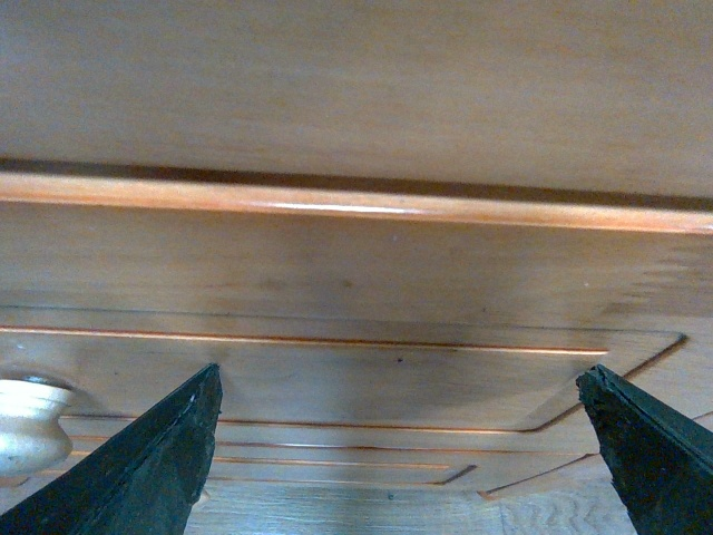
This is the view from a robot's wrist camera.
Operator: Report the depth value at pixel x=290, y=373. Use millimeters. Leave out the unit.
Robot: 101
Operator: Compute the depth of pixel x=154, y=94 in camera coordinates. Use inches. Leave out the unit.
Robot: 1.8
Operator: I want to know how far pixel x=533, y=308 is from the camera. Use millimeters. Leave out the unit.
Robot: 75
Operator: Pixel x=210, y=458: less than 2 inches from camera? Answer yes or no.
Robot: No.
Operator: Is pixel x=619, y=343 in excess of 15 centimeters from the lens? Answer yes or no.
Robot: No.
